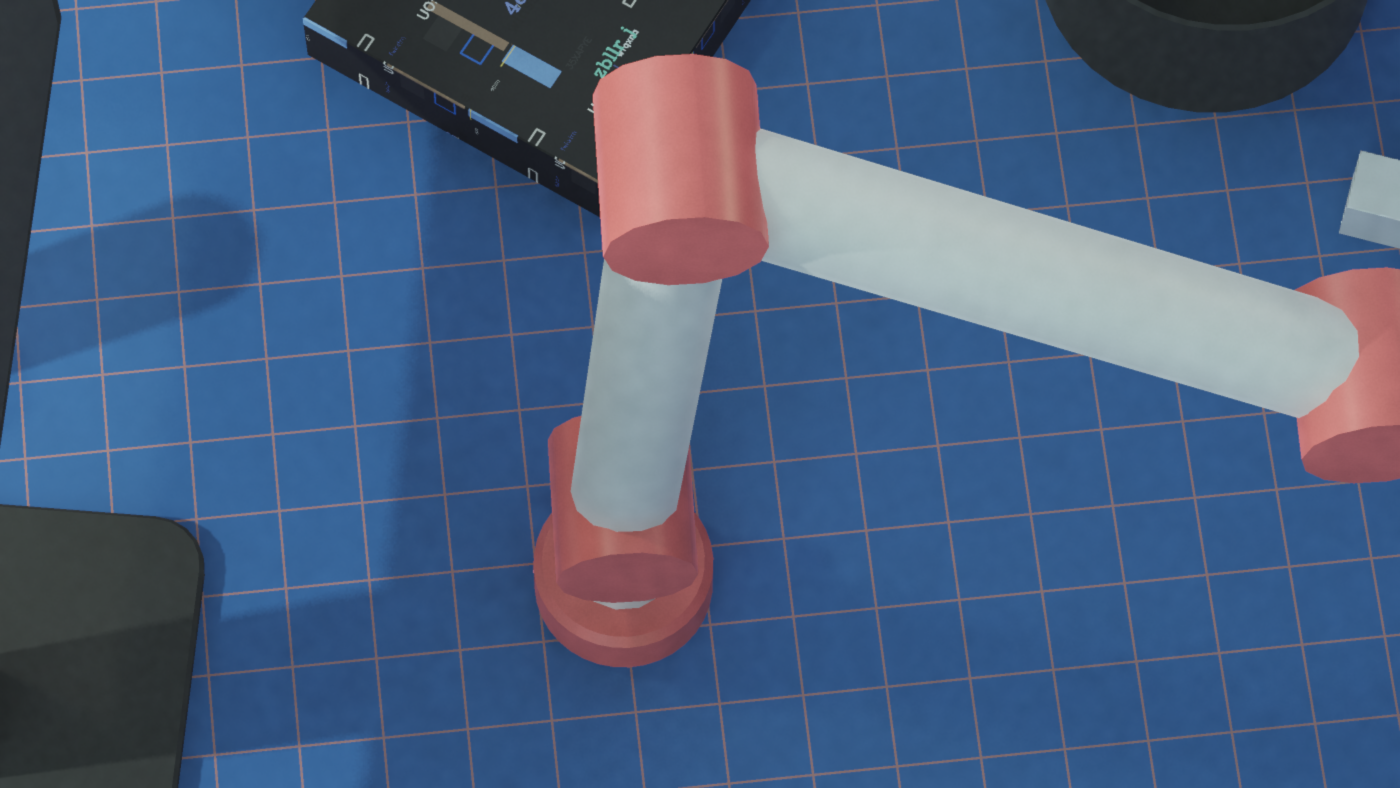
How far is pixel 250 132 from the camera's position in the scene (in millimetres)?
2502

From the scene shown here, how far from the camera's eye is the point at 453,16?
2.481 m

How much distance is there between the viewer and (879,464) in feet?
8.000

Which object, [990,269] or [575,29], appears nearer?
[990,269]

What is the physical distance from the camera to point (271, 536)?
242.1 centimetres

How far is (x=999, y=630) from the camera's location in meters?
2.407

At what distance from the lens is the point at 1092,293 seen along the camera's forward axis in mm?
2028

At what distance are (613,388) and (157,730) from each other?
13.96 inches

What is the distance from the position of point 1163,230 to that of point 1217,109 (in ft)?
0.229

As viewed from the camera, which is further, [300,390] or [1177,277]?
[300,390]

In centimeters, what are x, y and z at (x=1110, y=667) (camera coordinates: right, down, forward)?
(19.2, 12.8, 240.0)

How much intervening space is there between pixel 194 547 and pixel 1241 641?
494mm

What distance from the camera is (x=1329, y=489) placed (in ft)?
7.991

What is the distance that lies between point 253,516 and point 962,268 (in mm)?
533

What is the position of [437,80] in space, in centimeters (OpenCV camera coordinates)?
(-12.7, -15.1, 246.8)

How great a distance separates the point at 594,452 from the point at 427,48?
1.092ft

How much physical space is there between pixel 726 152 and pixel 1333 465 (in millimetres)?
309

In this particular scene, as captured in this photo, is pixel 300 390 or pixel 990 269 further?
pixel 300 390

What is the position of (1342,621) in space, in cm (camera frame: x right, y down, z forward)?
(30.3, 10.7, 241.0)

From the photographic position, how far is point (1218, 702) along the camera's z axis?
94.27 inches

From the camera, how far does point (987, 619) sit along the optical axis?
7.904 ft
